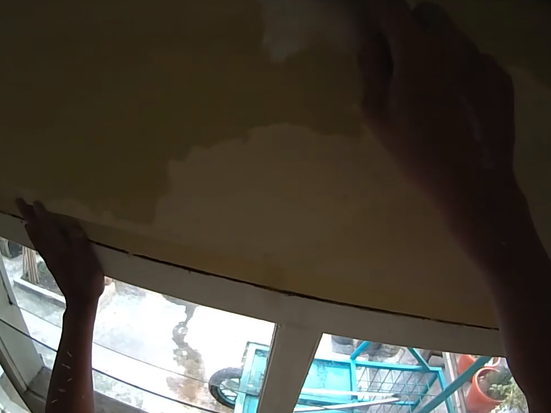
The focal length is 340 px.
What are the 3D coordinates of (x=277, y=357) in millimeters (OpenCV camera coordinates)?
(0, 183, 387)

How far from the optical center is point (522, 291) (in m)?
0.162

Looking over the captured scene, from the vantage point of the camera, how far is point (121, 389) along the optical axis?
2.592 meters

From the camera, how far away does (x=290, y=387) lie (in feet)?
1.311

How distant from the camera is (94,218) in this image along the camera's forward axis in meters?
0.300

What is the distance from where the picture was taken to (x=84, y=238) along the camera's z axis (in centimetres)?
35.0

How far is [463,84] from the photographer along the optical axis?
132 mm

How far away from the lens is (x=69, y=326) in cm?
34.2

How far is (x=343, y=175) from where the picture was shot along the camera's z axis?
0.241 m

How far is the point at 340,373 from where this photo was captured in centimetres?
174.0

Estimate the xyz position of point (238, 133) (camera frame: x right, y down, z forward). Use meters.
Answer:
(-0.027, -0.054, 0.247)

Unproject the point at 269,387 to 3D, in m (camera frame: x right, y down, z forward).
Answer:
(-0.011, 0.241, 0.409)
